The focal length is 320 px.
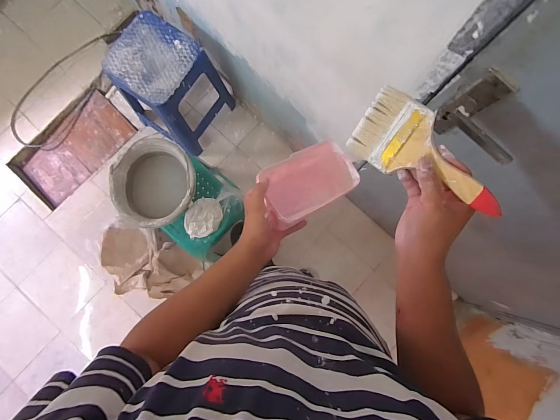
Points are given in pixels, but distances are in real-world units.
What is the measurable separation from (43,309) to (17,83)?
119.1 cm

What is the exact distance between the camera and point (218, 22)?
3.504 ft

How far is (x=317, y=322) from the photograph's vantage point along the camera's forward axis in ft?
1.25

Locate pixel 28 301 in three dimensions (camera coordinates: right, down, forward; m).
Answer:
(-1.172, 0.427, 1.472)

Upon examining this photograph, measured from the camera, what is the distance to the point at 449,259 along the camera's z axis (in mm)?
1338

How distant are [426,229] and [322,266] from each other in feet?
3.86

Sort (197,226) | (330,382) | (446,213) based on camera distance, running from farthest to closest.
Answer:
(197,226) > (446,213) > (330,382)

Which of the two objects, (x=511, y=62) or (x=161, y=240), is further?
(x=161, y=240)

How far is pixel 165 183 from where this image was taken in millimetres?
1038

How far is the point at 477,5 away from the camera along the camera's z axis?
41.3 cm

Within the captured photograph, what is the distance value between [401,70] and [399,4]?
5.45 inches

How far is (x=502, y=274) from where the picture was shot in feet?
3.51

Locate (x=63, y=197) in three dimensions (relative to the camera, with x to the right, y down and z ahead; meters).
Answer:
(-1.078, -0.060, 1.574)

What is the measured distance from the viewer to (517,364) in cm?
110.6

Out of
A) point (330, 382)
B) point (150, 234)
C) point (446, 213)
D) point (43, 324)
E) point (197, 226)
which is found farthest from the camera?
point (43, 324)

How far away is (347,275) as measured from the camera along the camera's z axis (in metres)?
1.50

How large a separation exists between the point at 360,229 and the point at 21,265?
162.1 centimetres

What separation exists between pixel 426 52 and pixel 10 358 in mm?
1964

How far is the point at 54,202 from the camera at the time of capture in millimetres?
1544

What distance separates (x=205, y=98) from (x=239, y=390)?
1588mm

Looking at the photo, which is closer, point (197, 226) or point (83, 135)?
point (197, 226)

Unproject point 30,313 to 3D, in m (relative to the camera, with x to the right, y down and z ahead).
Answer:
(-1.155, 0.482, 1.463)

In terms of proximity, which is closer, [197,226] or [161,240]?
[197,226]
